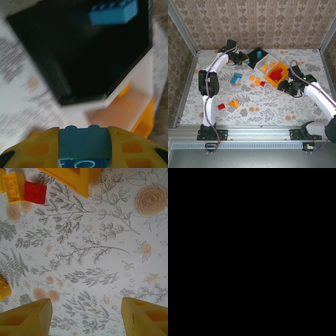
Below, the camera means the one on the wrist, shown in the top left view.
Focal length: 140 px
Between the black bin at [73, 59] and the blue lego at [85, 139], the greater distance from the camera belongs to the black bin.
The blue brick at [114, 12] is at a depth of 18.6 cm.
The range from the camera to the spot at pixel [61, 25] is 18.8 cm.
